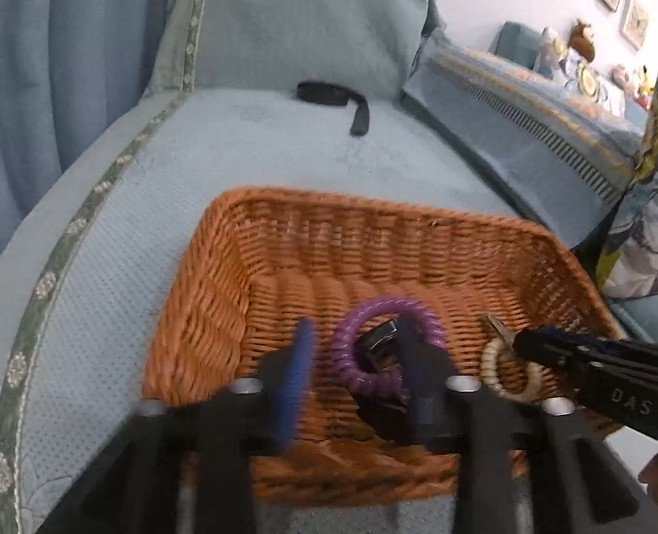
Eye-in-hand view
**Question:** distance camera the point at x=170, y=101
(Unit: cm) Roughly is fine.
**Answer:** The point at x=170, y=101 is at a depth of 62 cm.

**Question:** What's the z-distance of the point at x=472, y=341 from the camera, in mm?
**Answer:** The point at x=472, y=341 appears at a camera distance of 207 mm.

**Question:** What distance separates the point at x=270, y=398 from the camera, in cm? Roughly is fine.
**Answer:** The point at x=270, y=398 has a depth from the camera of 8 cm.

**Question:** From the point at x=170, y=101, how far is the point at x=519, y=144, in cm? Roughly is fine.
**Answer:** Measured point to point, the point at x=170, y=101 and the point at x=519, y=144 are 75 cm apart.

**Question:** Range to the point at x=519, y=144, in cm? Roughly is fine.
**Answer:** Measured from the camera, the point at x=519, y=144 is 46 cm away.

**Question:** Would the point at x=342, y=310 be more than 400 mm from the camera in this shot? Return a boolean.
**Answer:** False

